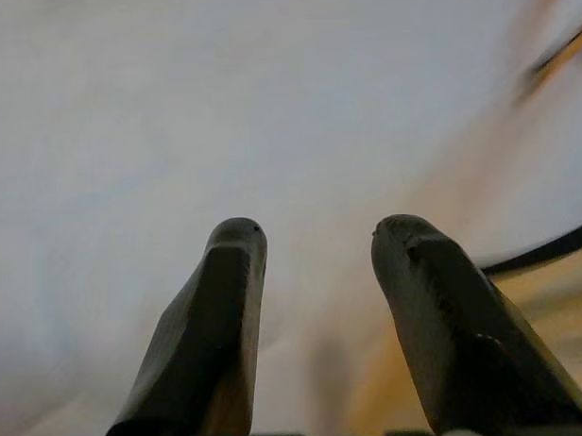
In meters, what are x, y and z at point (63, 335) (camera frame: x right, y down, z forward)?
(-0.113, 0.059, 0.191)

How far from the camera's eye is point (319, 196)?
0.213m

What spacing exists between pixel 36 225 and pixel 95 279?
6.3 centimetres

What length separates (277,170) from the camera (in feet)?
0.756

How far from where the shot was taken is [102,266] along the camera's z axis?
8.05 inches

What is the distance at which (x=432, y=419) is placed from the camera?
0.252 ft

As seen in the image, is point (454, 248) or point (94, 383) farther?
point (94, 383)

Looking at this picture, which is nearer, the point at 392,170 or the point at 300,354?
the point at 300,354

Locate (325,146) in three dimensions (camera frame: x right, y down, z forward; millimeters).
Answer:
(21, -44, 238)

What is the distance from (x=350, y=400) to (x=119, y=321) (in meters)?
0.116

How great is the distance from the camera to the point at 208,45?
34.4 cm

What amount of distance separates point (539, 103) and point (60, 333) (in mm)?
299

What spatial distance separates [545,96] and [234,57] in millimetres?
232

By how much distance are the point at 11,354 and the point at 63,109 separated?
0.195 metres

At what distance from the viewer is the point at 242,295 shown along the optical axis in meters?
0.066

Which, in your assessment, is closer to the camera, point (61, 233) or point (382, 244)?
point (382, 244)

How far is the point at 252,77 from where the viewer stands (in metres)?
0.300

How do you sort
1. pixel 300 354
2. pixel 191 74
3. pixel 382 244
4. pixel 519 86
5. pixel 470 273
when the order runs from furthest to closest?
pixel 191 74
pixel 519 86
pixel 300 354
pixel 382 244
pixel 470 273

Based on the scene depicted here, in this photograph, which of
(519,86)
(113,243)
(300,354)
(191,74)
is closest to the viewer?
(300,354)

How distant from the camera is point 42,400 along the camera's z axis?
0.183 meters

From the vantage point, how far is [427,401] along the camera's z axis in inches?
3.01

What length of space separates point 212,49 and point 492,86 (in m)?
0.230

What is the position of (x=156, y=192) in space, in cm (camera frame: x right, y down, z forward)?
(-8.2, -1.5, 23.1)
